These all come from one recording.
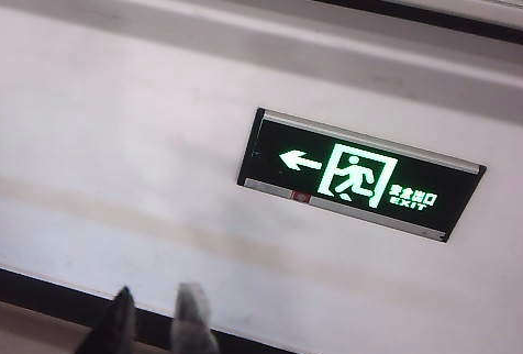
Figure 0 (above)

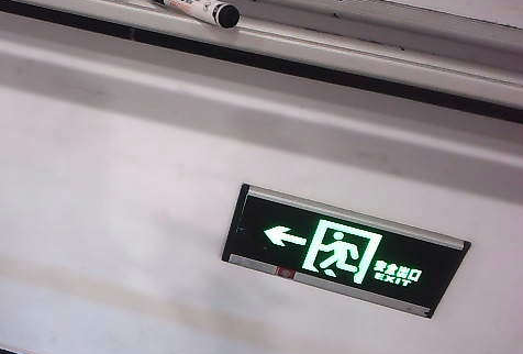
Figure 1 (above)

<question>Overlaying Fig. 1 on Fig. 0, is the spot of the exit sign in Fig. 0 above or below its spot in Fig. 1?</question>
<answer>above</answer>
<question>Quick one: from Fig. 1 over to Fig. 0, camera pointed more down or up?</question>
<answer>down</answer>
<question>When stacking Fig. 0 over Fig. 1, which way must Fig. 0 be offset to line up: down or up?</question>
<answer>down</answer>
